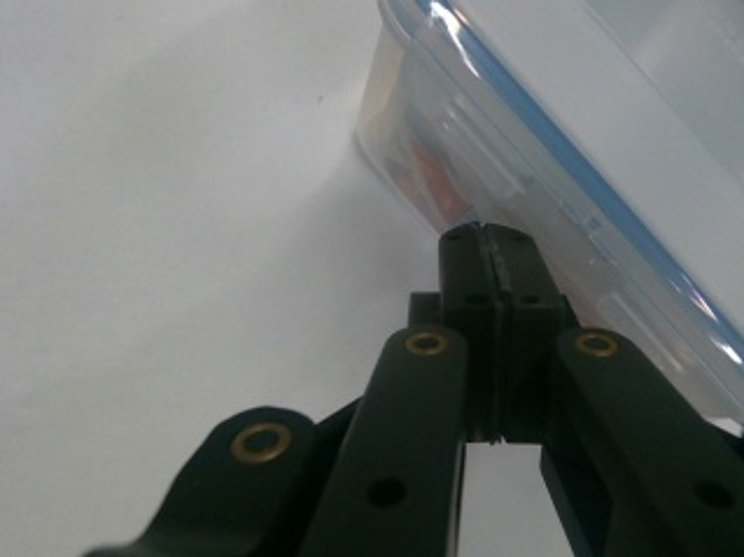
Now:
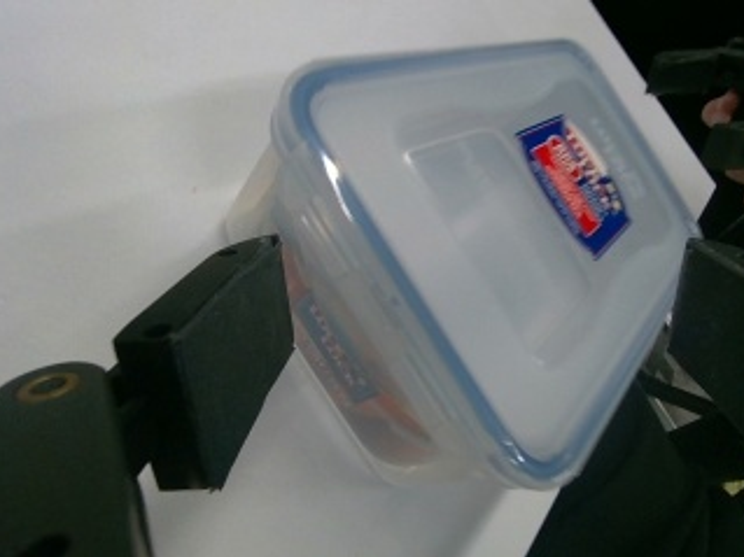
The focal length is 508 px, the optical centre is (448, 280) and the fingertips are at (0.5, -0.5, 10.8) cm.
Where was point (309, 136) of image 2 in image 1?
[427, 3]
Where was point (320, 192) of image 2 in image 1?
[459, 82]
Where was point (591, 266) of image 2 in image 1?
out of view
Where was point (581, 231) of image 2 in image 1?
out of view
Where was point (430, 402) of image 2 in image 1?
[657, 342]
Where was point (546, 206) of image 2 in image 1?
out of view
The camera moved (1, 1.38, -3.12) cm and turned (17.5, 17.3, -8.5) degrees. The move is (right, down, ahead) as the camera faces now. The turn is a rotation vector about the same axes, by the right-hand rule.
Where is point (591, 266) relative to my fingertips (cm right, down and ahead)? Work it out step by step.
Same point in image 1: out of view, so can't triangulate
Depth by eye ~ 16.9 cm
Right of the camera = (x - centre x) * depth / focal length = (591 - 448) * 16.9 / 508 = 4.8 cm
Down from the camera = (y - centre y) * depth / focal length = (266 - 280) * 16.9 / 508 = -0.5 cm
From the fingertips = (right, down, depth) - fingertips = (4.8, -0.5, 16.9) - (0.5, -0.5, 10.8) = (4.3, 0.0, 6.1) cm
Between the fingers? no
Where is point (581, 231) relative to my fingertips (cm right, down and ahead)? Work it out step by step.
Same point in image 1: out of view, so can't triangulate
Depth by eye ~ 17.4 cm
Right of the camera = (x - centre x) * depth / focal length = (581 - 448) * 17.4 / 508 = 4.6 cm
Down from the camera = (y - centre y) * depth / focal length = (231 - 280) * 17.4 / 508 = -1.7 cm
From the fingertips = (right, down, depth) - fingertips = (4.6, -1.7, 17.4) - (0.5, -0.5, 10.8) = (4.1, -1.2, 6.6) cm
Between the fingers? no
